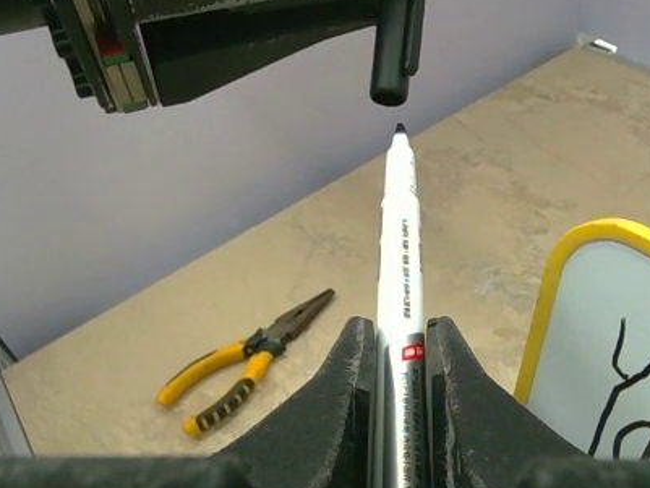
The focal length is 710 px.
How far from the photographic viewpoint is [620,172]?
629 millimetres

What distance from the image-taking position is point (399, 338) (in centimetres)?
13.9

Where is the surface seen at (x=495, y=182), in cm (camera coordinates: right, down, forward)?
(16.3, -5.9, 66.0)

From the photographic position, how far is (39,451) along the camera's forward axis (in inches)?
21.51

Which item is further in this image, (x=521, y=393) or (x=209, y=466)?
(x=521, y=393)

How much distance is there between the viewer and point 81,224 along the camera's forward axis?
637 millimetres

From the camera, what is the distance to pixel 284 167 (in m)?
0.716

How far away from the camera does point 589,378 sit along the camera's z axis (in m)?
0.215

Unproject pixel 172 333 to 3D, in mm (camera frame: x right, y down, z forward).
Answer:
(-126, 75, 611)

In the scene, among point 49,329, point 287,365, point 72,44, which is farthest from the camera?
point 49,329

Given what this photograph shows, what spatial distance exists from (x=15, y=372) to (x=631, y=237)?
1.836 feet

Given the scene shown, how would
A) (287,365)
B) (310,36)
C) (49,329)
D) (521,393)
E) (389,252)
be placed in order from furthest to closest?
(49,329) > (287,365) > (521,393) > (310,36) > (389,252)

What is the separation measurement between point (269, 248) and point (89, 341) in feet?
0.567

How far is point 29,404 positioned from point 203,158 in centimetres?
25.3

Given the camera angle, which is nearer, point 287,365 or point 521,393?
point 521,393

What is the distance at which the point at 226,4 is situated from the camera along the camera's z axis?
187 mm

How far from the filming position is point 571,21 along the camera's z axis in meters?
0.837

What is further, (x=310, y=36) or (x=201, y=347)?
(x=201, y=347)

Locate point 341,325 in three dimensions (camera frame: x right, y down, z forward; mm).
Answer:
(15, 66, 572)

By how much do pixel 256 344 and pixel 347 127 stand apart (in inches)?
10.87

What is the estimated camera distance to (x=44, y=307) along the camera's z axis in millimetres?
655

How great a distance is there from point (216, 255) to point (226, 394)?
0.183m

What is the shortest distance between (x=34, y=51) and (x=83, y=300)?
0.745 feet
